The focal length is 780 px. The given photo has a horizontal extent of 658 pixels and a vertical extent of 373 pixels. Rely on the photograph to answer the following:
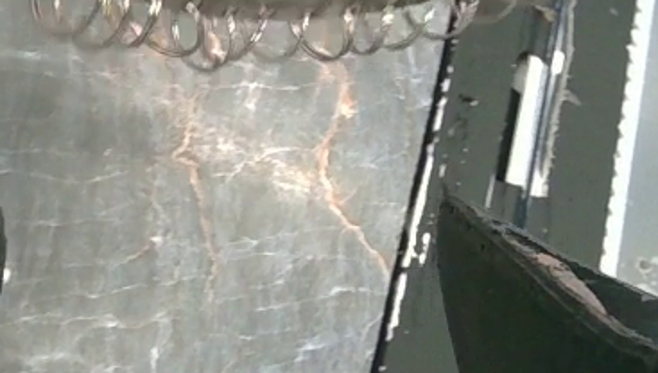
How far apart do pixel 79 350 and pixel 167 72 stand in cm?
11.2

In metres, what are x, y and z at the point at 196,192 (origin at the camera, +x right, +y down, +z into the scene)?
(-0.054, 0.002, 0.308)

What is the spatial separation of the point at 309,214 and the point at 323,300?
3.7 cm

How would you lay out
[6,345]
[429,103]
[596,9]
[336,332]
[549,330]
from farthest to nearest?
1. [596,9]
2. [429,103]
3. [336,332]
4. [6,345]
5. [549,330]

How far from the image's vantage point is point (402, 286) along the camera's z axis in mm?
356

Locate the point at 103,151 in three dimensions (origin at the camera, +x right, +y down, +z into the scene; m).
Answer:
(-0.087, -0.013, 0.289)

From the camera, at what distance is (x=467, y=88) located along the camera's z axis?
387 millimetres

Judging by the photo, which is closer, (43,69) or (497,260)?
(497,260)

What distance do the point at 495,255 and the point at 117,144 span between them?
0.20m

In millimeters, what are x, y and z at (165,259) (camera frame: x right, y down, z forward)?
(-64, 28, 299)

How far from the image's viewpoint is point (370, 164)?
0.35 meters

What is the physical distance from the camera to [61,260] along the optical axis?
0.912ft

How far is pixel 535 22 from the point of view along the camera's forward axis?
1.360 feet

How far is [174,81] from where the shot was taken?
1.005 feet

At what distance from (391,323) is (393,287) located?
0.052 ft

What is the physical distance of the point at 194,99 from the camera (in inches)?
12.24

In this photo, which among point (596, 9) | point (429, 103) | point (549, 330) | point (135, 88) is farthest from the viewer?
point (596, 9)

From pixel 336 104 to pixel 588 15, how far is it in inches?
6.70

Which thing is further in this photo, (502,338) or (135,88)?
(135,88)

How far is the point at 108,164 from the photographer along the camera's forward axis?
11.42 inches

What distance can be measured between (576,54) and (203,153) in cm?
22.0

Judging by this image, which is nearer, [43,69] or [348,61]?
[43,69]

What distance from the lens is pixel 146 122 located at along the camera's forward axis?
0.980 ft
